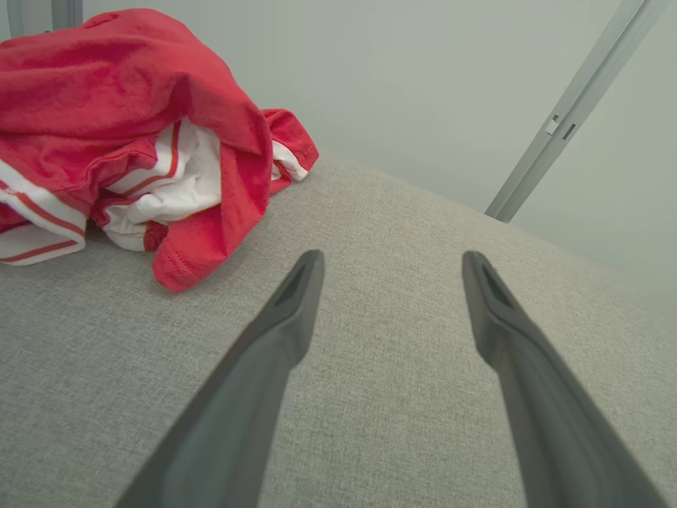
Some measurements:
point <274, 140> minus point <194, 154> depth: 104 mm
point <48, 66> vs point <461, 334> nearer: Point <48, 66>
point <110, 360> depth from viewpoint: 184 mm
point <226, 310> camera depth: 220 mm
range point <226, 310> to point <110, 360>: 60 mm
distance from camera to point <257, 257>: 258 mm
